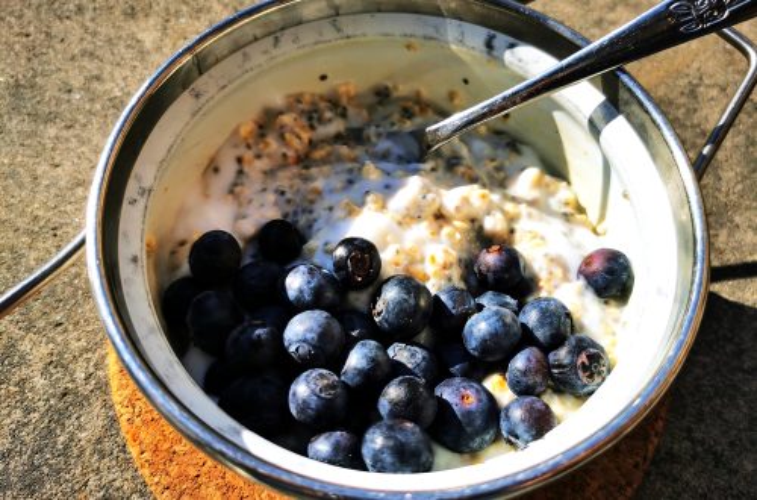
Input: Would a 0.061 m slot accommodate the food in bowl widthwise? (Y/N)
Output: N.
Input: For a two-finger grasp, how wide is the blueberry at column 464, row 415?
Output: Roughly 0.015 m.
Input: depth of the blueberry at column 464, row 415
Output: Roughly 0.256 m.
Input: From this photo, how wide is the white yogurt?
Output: Roughly 0.098 m.
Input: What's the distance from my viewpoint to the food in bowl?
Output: Roughly 0.272 m.
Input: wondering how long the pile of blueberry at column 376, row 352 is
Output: Roughly 0.092 m.
